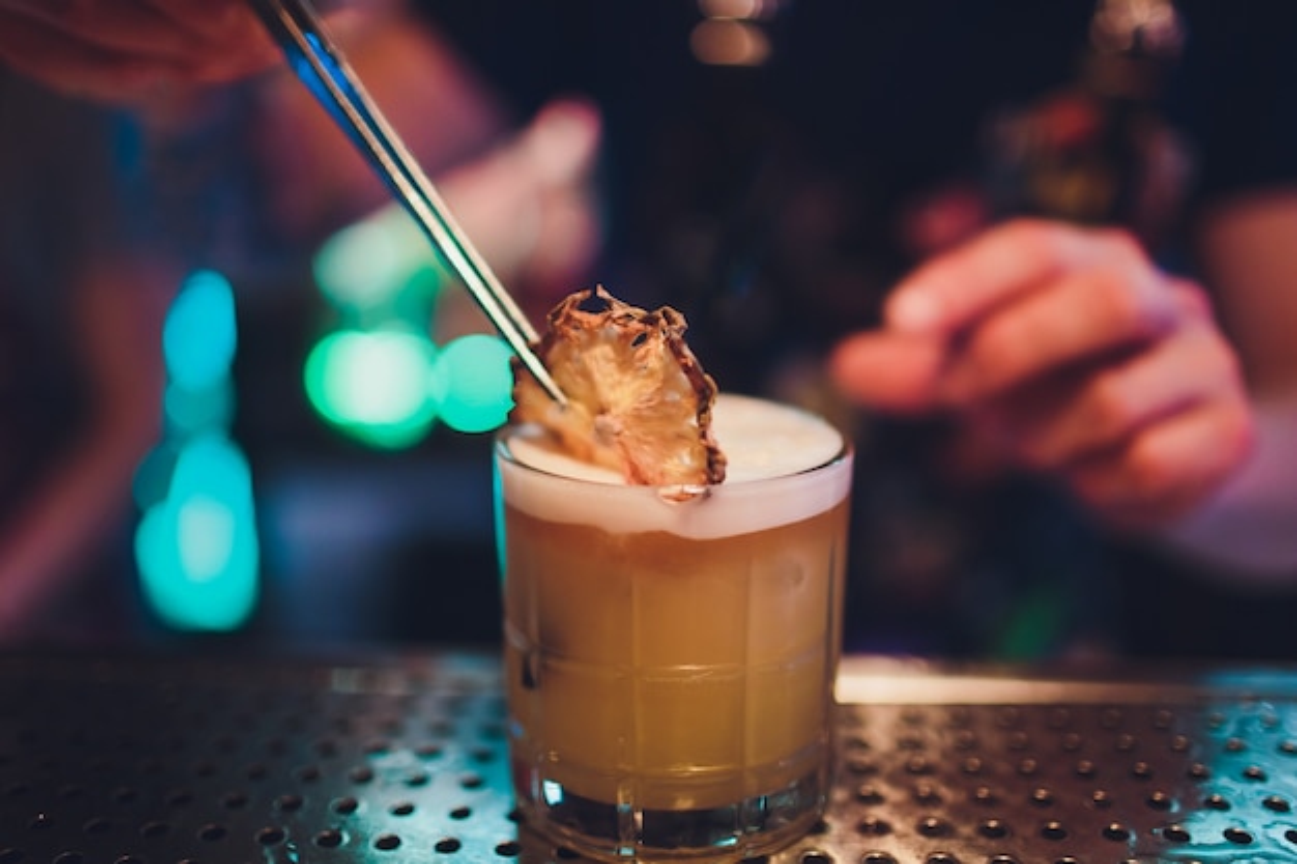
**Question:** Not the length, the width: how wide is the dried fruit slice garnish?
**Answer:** About 53 millimeters

